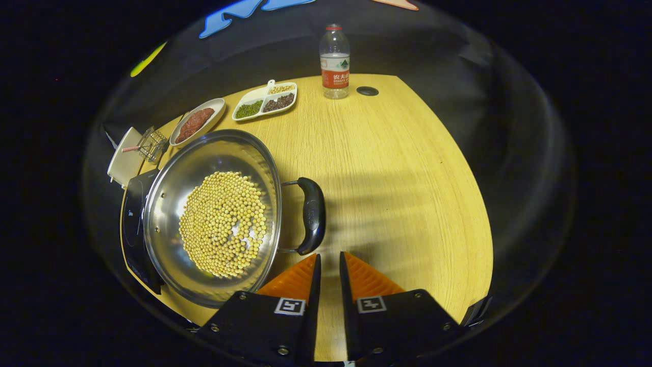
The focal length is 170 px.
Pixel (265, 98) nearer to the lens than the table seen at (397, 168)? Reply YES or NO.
NO
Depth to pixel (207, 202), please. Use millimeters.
216 millimeters
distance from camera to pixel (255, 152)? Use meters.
0.196 meters
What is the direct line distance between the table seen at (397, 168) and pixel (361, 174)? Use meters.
0.057 meters
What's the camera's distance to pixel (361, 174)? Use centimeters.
22.8 centimeters
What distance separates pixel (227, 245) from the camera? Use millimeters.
182 millimeters
